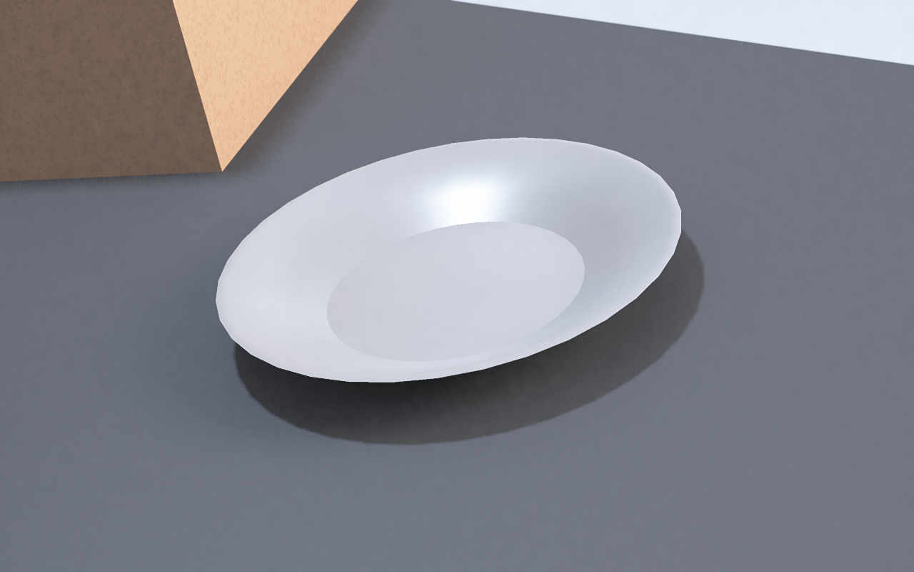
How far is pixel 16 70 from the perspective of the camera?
2.411ft

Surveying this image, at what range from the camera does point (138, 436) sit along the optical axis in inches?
22.13

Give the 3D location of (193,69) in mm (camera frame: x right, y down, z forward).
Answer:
(-114, -93, 710)

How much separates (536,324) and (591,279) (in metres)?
0.030

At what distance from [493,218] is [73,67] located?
21.4 centimetres

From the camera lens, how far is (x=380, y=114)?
2.482 ft

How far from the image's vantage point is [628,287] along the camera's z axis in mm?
551

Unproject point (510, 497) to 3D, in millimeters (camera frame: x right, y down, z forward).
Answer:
(16, 64, 495)

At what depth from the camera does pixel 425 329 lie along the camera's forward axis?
579 mm

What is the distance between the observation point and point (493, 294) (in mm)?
591

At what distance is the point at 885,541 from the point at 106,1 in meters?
0.416

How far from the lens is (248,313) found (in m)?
0.585

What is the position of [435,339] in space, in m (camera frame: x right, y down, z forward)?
(-0.007, 0.019, 0.572)

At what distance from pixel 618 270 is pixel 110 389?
0.187 meters

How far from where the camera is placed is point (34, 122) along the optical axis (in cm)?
74.8

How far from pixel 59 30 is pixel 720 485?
0.383 m

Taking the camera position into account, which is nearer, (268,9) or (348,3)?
(268,9)

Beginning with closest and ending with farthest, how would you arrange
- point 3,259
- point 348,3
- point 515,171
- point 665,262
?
point 665,262 < point 515,171 < point 3,259 < point 348,3

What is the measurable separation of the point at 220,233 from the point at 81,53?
111mm

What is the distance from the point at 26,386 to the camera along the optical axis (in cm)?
60.5

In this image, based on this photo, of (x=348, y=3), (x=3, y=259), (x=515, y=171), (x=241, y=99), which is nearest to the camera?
(x=515, y=171)

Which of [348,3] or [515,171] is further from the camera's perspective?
[348,3]
